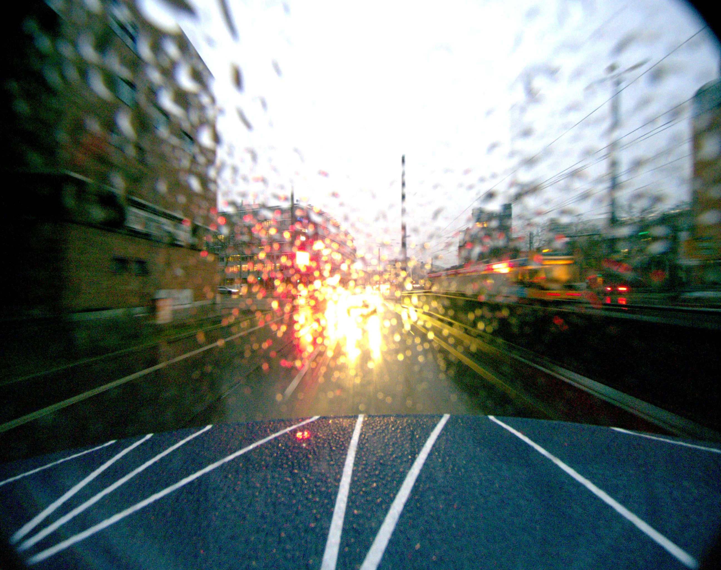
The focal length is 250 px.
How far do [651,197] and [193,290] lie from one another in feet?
254

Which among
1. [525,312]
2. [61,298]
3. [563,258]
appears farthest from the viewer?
[525,312]

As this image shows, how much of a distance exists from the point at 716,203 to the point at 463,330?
130 ft

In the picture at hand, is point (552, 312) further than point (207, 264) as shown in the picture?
No

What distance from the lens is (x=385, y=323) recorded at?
10610mm

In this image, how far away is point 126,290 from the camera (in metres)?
13.7

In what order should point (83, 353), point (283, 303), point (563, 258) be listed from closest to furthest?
point (83, 353)
point (563, 258)
point (283, 303)

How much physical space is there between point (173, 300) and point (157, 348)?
36.4 ft

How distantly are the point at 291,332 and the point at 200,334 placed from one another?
11.0 ft

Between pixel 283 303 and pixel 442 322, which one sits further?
pixel 283 303

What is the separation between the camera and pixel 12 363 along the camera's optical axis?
592 centimetres

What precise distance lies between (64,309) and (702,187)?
5230cm

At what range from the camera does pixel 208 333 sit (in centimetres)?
1005

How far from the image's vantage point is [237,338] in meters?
8.79

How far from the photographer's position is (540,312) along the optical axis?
13484 mm

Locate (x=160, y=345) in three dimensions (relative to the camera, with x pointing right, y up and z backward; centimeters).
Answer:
(-613, -175, -770)

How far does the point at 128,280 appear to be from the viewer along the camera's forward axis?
1377 centimetres

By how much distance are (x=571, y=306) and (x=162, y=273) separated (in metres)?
23.5

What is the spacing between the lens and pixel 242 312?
55.9ft

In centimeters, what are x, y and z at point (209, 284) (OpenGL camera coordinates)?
(-1292, 28, -2151)

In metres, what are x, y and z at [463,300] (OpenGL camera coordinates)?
(2.57, -0.33, -6.41)

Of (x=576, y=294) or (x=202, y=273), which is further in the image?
(x=202, y=273)

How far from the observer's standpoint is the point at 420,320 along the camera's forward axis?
1043cm
